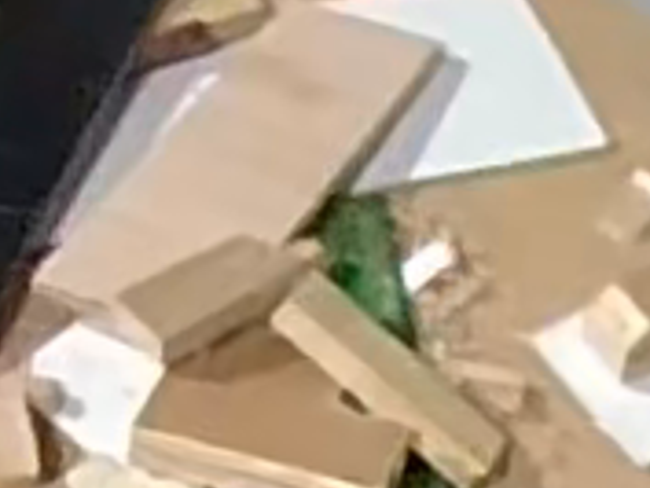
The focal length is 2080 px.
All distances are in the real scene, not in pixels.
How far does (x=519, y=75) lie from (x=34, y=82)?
0.234 metres

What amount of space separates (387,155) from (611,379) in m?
0.154

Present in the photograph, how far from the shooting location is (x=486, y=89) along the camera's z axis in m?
1.005

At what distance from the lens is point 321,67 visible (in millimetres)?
994

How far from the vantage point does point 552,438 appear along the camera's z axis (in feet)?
2.854

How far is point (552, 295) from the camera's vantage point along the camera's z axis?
92.1 centimetres

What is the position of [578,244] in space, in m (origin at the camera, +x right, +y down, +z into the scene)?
(0.112, 0.000, 0.949)

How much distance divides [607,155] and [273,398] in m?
0.245

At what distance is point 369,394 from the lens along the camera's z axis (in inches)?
32.91

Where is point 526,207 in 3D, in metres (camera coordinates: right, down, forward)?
(0.091, -0.017, 0.964)

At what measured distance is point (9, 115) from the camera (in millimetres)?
932

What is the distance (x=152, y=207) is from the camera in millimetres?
921

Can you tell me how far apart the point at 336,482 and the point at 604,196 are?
0.792 feet

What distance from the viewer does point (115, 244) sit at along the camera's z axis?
90.0 centimetres

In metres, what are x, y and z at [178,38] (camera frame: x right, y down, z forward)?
(-0.069, -0.098, 0.989)

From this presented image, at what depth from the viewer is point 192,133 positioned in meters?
0.955

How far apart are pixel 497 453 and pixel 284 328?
100 millimetres

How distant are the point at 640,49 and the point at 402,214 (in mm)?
173
